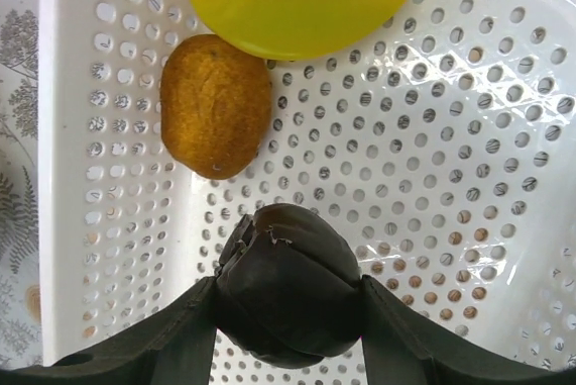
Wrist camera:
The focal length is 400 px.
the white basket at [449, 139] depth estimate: 191 millimeters
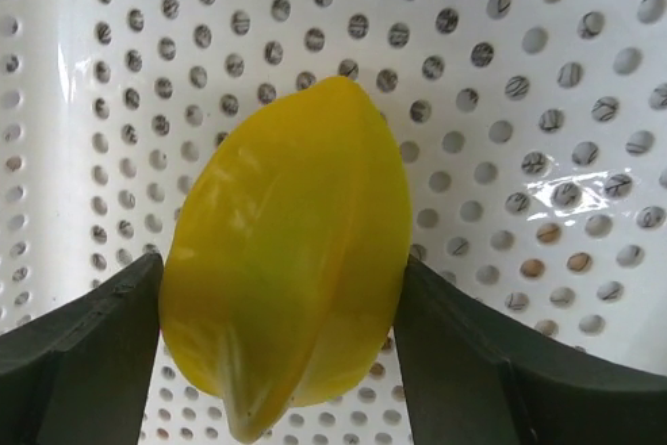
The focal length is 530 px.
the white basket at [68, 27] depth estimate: 160 millimeters
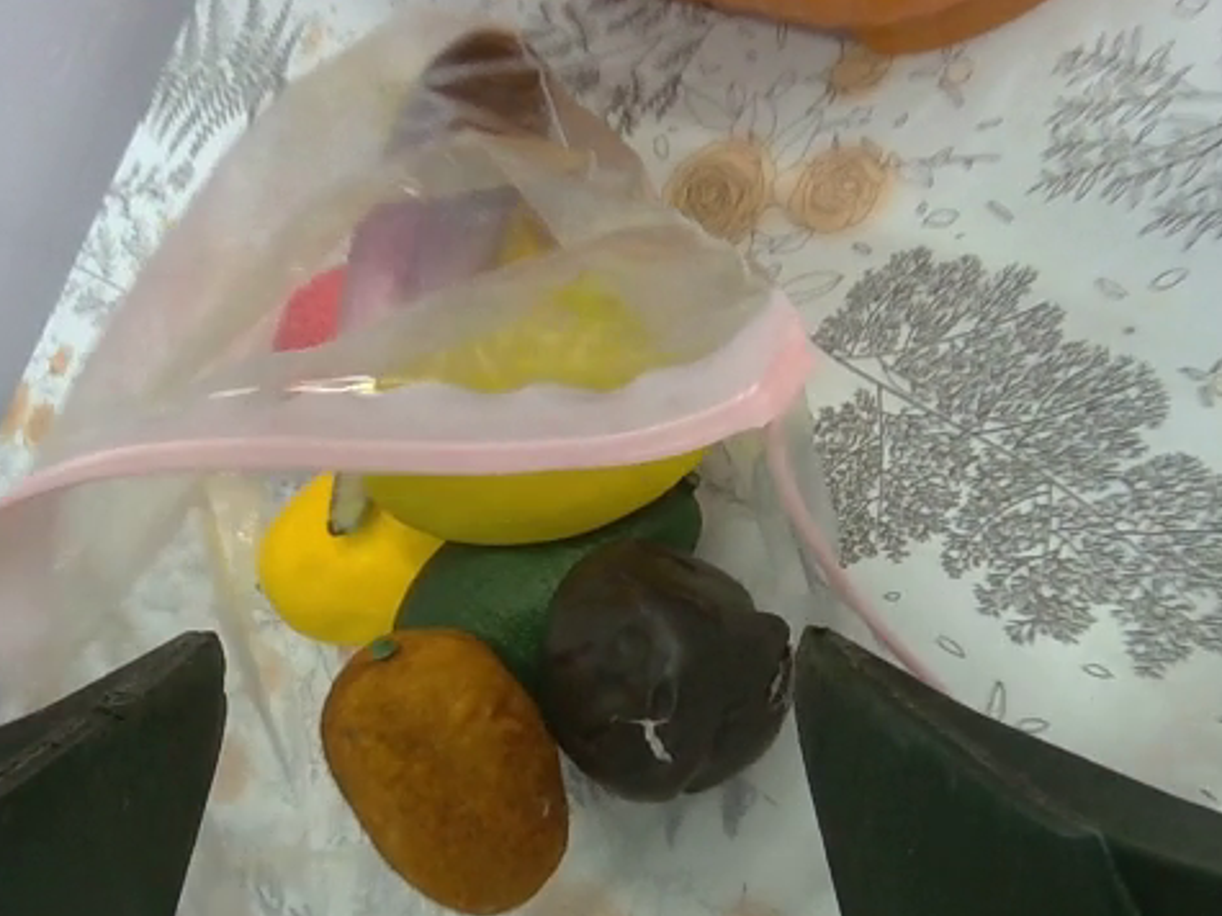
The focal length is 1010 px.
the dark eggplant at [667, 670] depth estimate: 210 millimeters
